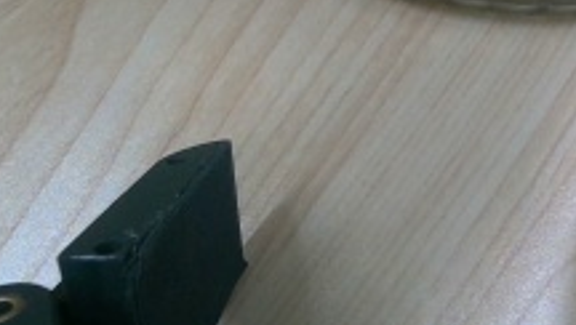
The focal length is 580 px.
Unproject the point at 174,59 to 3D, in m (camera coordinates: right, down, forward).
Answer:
(-0.023, -0.022, 0.131)

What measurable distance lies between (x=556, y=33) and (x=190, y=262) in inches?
3.61

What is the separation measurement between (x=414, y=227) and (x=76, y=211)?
2.50 inches

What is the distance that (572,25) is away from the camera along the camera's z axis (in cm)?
11.9

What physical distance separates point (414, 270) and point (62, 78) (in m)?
0.085

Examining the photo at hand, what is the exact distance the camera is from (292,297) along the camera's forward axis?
10.2 cm

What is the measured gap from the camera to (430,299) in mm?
97

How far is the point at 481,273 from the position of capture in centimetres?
9.8

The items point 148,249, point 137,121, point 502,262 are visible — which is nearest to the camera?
point 148,249

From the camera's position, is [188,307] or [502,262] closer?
[188,307]

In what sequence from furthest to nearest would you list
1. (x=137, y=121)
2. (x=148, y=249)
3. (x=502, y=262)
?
(x=137, y=121) > (x=502, y=262) > (x=148, y=249)

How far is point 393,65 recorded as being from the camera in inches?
4.78

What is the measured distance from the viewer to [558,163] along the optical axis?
105mm

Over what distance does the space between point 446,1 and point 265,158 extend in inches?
2.10

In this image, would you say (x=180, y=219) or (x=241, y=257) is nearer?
(x=180, y=219)

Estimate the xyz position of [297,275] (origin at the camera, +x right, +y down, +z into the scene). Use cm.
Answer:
(0.2, 2.0, 10.3)

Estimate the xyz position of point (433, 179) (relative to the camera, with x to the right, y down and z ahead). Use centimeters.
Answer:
(2.8, 0.3, 10.8)

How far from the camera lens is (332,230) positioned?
10.6 centimetres

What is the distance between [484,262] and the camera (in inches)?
3.88

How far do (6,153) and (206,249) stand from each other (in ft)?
0.212

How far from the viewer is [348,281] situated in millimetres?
101

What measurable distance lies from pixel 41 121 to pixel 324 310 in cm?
7.1

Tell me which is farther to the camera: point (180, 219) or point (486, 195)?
point (486, 195)
